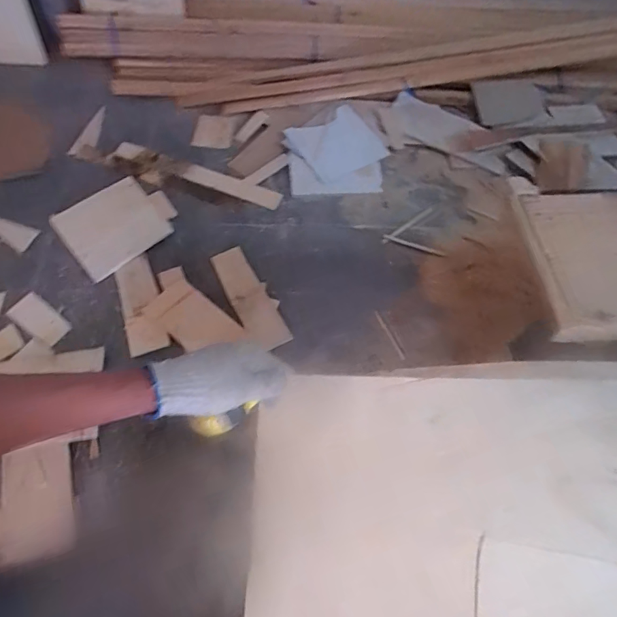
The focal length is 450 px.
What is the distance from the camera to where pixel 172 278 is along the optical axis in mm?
1602

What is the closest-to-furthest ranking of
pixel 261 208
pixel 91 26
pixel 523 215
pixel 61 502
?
pixel 523 215 < pixel 61 502 < pixel 261 208 < pixel 91 26

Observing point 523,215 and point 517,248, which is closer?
point 523,215

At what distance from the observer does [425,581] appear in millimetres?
489

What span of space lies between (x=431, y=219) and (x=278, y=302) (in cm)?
69.0

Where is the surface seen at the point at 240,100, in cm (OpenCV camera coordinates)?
(-31.3, -95.5, 207.7)

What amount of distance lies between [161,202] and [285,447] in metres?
1.43

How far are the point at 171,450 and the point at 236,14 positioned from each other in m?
1.97

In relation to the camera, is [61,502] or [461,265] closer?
[61,502]

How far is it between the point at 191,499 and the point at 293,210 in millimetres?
1088

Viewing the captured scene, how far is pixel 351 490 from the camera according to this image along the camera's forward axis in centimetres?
55.7

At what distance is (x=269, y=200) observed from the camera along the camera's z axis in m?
1.82

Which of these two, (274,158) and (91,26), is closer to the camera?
(274,158)

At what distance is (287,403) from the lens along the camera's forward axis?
1.940 ft

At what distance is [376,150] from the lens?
6.286 ft

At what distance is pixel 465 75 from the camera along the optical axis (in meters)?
2.02

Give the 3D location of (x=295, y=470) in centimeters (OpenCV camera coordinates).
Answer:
(-1.6, 20.6, 57.3)

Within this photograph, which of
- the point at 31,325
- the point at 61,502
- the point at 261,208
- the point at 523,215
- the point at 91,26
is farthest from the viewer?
the point at 91,26

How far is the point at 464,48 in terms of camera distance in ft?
6.51

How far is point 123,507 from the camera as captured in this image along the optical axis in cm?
131.5

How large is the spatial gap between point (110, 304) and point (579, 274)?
1436 mm

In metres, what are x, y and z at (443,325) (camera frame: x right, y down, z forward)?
(0.451, 0.058, 1.515)

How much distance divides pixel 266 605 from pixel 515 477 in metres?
0.31
